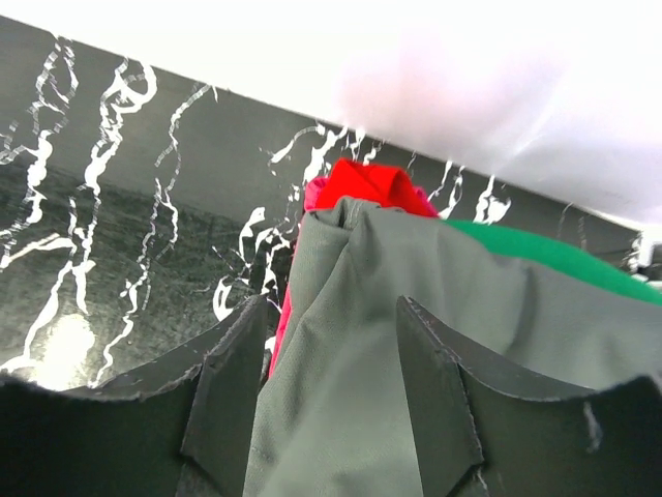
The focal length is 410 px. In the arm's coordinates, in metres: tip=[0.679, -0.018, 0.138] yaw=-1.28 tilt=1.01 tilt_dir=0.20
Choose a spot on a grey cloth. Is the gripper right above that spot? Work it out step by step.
Grey cloth: pixel (332, 430)
Spot straight below the gripper: (317, 305)
Error right in the picture ≈ 0.007 m
Error up in the picture ≈ -0.057 m
Picture right, in the arm's axes = (cos(yaw), sin(yaw)) = (cos(-1.28), sin(-1.28)) = (0.287, -0.958)
Picture up, in the arm's axes = (-sin(yaw), cos(yaw)) = (0.958, 0.287)
Move = error right × picture right + error up × picture up = 0.007 × (0.287, -0.958) + (-0.057) × (0.958, 0.287) = (-0.053, -0.023) m
Goal = tip + move = (0.679, -0.018) + (-0.053, -0.023) = (0.626, -0.041) m
Distance to move = √((-0.053)² + (-0.023)²) = 0.058 m
Lined up (within 0.02 m)? 0.058 ≥ 0.02, so no
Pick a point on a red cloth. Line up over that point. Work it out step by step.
Red cloth: pixel (385, 185)
Spot straight below the gripper: (317, 305)
Error right in the picture ≈ 0.039 m
Error up in the picture ≈ 0.065 m
Picture right, in the arm's axes = (cos(yaw), sin(yaw)) = (cos(-1.28), sin(-1.28)) = (0.287, -0.958)
Picture up, in the arm's axes = (-sin(yaw), cos(yaw)) = (0.958, 0.287)
Move = error right × picture right + error up × picture up = 0.039 × (0.287, -0.958) + 0.065 × (0.958, 0.287) = (0.073, -0.019) m
Goal = tip + move = (0.679, -0.018) + (0.073, -0.019) = (0.752, -0.037) m
Distance to move = √(0.073² + (-0.019)²) = 0.075 m
Already lined up (within 0.02 m)? 0.075 ≥ 0.02, so no
